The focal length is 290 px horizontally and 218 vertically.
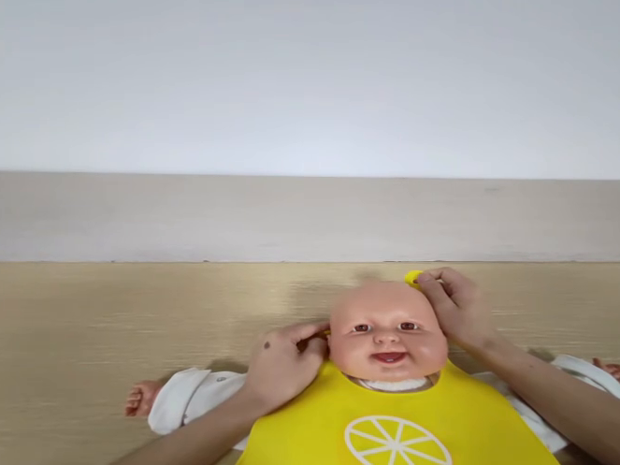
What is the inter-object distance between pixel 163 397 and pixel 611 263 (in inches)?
27.22

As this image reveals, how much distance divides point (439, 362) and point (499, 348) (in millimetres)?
70

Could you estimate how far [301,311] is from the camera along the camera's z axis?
0.379 meters

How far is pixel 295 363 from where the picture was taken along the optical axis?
9.36 inches

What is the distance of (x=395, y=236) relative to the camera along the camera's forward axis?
532 mm

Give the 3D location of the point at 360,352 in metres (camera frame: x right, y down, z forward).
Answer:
(0.042, 0.130, 0.219)

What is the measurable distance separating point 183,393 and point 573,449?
36.9cm

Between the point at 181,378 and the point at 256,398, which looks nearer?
the point at 256,398

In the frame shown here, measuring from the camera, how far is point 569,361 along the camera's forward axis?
27.2cm

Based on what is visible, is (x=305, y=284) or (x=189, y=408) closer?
(x=189, y=408)

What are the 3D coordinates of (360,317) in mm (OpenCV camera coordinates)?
(44, 98, 239)

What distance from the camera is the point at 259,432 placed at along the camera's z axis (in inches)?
7.57

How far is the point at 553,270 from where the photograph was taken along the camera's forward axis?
1.443 feet

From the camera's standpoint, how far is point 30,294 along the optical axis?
392 mm

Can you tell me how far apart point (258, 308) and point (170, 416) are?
179 millimetres

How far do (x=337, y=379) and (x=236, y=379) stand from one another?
0.106 metres

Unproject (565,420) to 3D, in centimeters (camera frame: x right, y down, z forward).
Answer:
(21.9, 20.9, 20.1)

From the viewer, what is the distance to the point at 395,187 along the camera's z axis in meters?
0.656

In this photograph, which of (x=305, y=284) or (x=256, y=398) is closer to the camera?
(x=256, y=398)

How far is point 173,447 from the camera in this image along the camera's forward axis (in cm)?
18.6

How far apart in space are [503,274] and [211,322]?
17.40 inches
